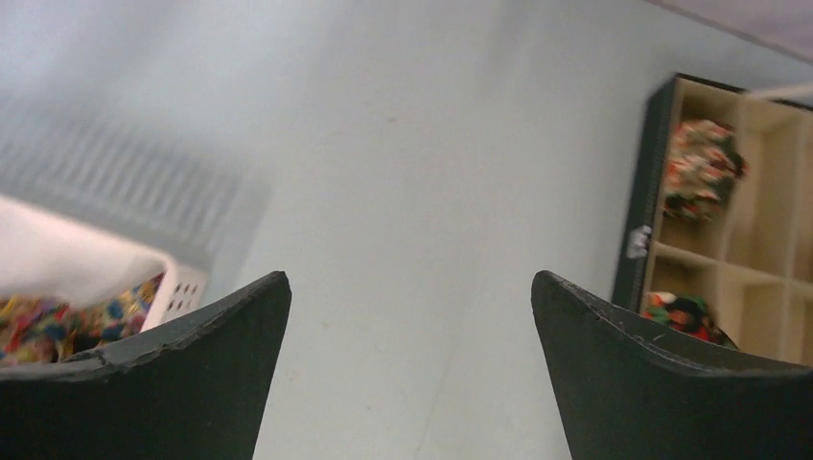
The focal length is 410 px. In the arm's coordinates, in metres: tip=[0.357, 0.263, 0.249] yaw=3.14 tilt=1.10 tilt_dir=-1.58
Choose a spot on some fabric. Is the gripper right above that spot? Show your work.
Fabric: at (707, 167)
Going straight down, the gripper lands at: (411, 305)
Gap right in the image ≈ 0.249 m
Gap up in the image ≈ 0.108 m
Image right, in the arm's axes = (cos(yaw), sin(yaw)) = (cos(3.14), sin(3.14)) = (-1.000, 0.002)
Image up, in the arm's axes = (-sin(yaw), cos(yaw)) = (-0.002, -1.000)
Move = gap right × image right + gap up × image up = 0.249 × (-1.000, 0.002) + 0.108 × (-0.002, -1.000) = (-0.249, -0.108) m
New position = tip + move = (0.357, 0.263) + (-0.249, -0.108) = (0.108, 0.155) m
Length of the move = √((-0.249)² + (-0.108)²) = 0.271 m
Lined up (within 0.02 m)? 0.271 ≥ 0.02, so no
